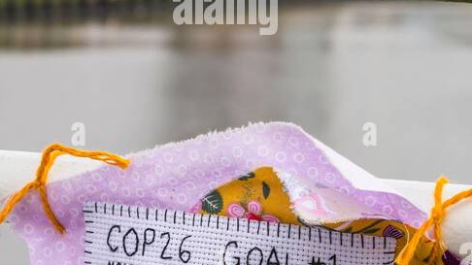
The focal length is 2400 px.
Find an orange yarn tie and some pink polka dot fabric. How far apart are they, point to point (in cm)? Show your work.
Orange yarn tie: pixel (469, 195), depth ≈ 105.9 cm
Pink polka dot fabric: pixel (178, 191), depth ≈ 113.0 cm
Offset in the image plane ≈ 13.0 cm
Depth offset = 113.0 − 105.9 = 7.1 cm
Distance = √(offset in the image plane² + depth offset²) = √(13.0² + 7.1²) = 14.8 cm
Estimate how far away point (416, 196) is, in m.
1.075
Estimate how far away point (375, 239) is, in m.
1.092
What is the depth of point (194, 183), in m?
1.126
